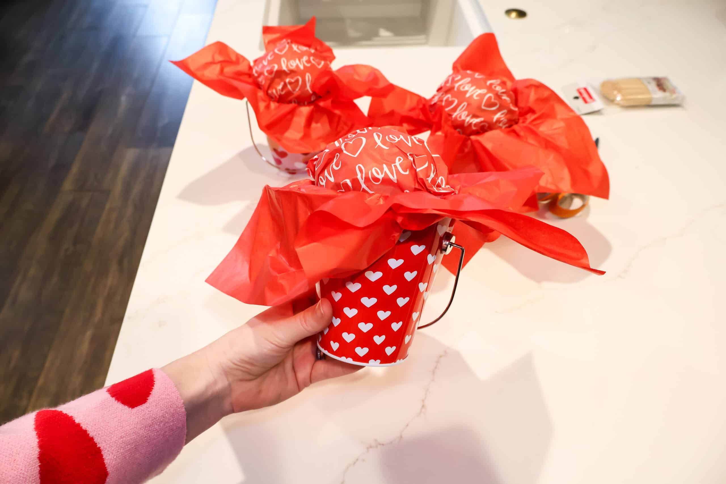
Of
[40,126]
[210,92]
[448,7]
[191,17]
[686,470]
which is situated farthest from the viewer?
[191,17]

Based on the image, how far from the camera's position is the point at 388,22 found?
1.27 metres

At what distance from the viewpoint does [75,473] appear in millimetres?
351

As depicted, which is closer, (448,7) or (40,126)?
(448,7)

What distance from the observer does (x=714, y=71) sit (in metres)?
0.89

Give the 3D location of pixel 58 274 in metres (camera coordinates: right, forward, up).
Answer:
(-0.86, 1.20, -0.09)

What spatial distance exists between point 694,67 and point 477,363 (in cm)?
85

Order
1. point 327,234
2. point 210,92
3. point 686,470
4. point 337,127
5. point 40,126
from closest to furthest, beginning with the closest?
point 327,234 < point 686,470 < point 337,127 < point 210,92 < point 40,126

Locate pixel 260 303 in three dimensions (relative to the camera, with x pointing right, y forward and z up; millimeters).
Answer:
(-96, 399, -57)

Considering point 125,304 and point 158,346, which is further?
point 125,304

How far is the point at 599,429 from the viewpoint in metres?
0.46

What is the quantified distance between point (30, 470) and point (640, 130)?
0.96 meters

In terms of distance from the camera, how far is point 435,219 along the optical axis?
1.14ft

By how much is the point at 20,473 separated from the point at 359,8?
1273 mm

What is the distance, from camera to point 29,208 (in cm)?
135

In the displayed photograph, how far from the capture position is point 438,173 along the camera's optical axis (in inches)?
14.9

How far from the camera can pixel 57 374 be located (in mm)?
1041

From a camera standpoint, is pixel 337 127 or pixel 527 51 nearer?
pixel 337 127

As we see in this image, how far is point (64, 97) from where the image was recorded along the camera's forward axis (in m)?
1.66

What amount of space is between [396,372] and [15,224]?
4.55 ft

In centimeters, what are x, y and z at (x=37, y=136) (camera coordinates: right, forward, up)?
(-118, 154, 38)

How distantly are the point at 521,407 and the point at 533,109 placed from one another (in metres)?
0.37

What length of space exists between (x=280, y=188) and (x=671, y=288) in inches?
21.2
